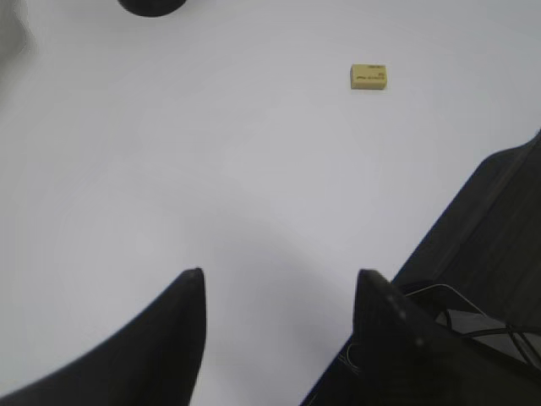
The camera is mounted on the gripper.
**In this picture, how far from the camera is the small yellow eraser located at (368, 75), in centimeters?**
38.4

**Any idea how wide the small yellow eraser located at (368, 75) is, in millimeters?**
33

